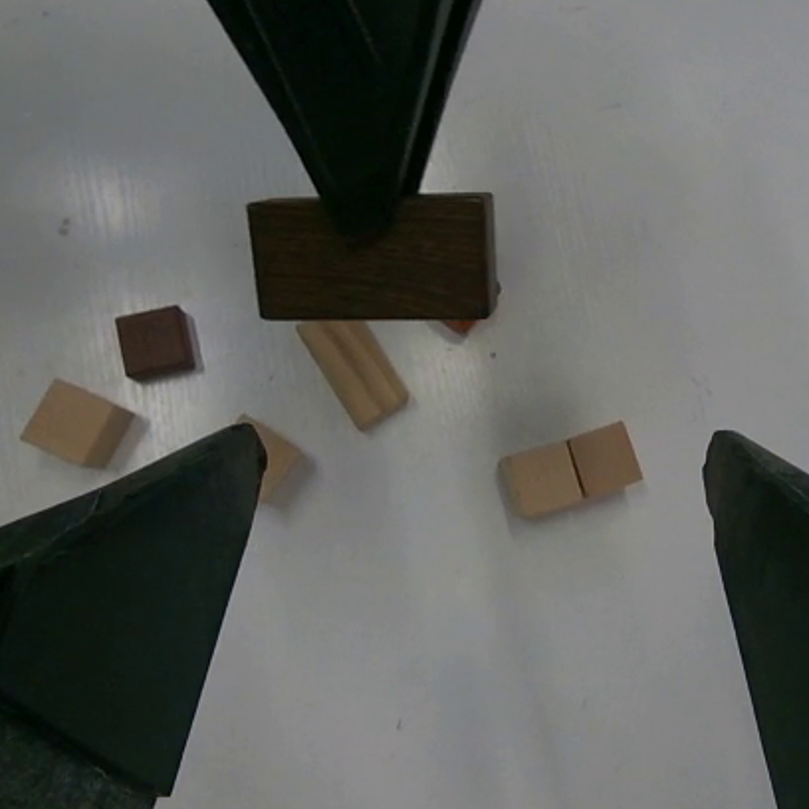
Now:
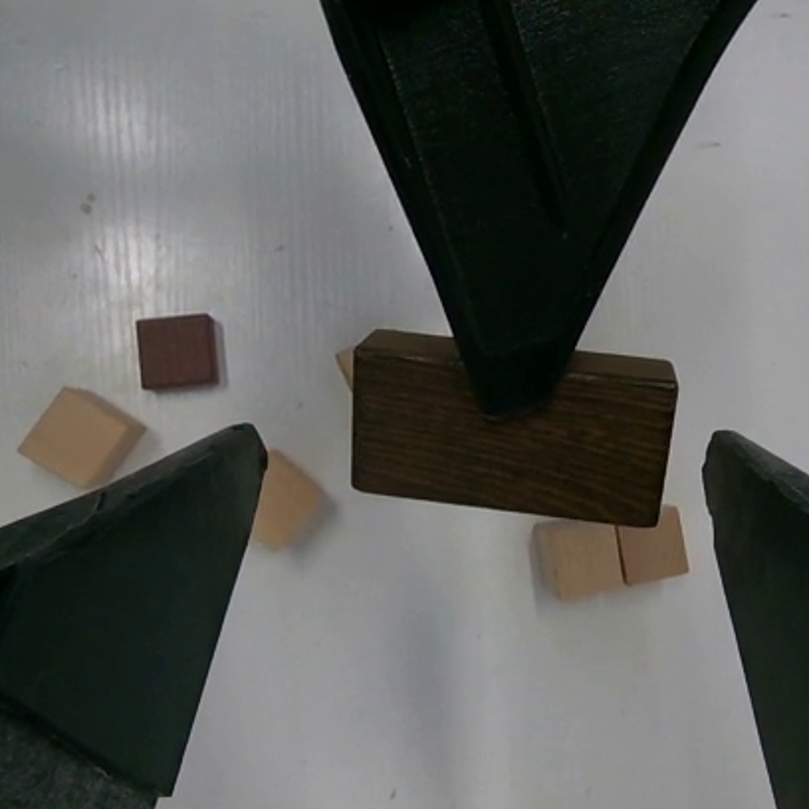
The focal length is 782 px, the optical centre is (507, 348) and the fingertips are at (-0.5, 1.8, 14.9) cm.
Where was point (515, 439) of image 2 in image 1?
[370, 259]
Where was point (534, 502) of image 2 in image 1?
[394, 309]
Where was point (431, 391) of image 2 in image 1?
[304, 229]
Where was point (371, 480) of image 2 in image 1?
[273, 309]
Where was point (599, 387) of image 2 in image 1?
[424, 208]
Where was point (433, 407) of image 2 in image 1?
[308, 242]
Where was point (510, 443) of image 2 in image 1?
[367, 262]
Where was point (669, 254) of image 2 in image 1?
[592, 208]
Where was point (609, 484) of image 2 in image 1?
[446, 286]
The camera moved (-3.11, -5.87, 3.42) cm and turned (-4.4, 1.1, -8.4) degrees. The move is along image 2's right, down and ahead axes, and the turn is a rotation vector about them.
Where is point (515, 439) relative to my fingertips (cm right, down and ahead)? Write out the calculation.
Match in image 1: (370, 259)
Lens distortion: small
With the camera's turn undone = (370, 259) rotated by (4.4, -1.1, 8.4) degrees = (372, 177)
Parallax in y = 177 - 439 = -262 px
Pixels from centre = 177 - 348 = -171 px
Depth = (focal length * move down - pixels from centre * move ahead) / parallax = (782 * (-5.87) - (-171) * 3.42) / (-262) = (-4590.34 - (-584.82)) / (-262) = -4005.52 / (-262) = 15.3 cm
Right of the camera = (x - centre x) * depth / focal length = (515 - 507) * 15.3 / 782 = 0.2 cm
Down from the camera = (y - centre y) * depth / focal length = (439 - 348) * 15.3 / 782 = 1.8 cm
From the fingertips = (right, down, depth) - fingertips = (0.2, 1.8, 15.3) - (-0.5, 1.8, 14.9) = (0.7, 0.0, 0.4) cm
Between the fingers? yes
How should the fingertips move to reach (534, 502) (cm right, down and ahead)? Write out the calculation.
Match in image 1: (394, 309)
Lens distortion: small
With the camera's turn undone = (394, 309) rotated by (4.4, -1.1, 8.4) degrees = (389, 231)
Parallax in y = 231 - 502 = -271 px
Pixels from centre = 231 - 348 = -117 px
Depth = (focal length * move down - pixels from centre * move ahead) / parallax = (782 * (-5.87) - (-117) * 3.42) / (-271) = (-4590.34 - (-400.14)) / (-271) = -4190.2 / (-271) = 15.5 cm
Right of the camera = (x - centre x) * depth / focal length = (534 - 507) * 15.5 / 782 = 0.5 cm
Down from the camera = (y - centre y) * depth / focal length = (502 - 348) * 15.5 / 782 = 3.1 cm
From the fingertips = (right, down, depth) - fingertips = (0.5, 3.1, 15.5) - (-0.5, 1.8, 14.9) = (1.0, 1.3, 0.6) cm
Between the fingers? maybe
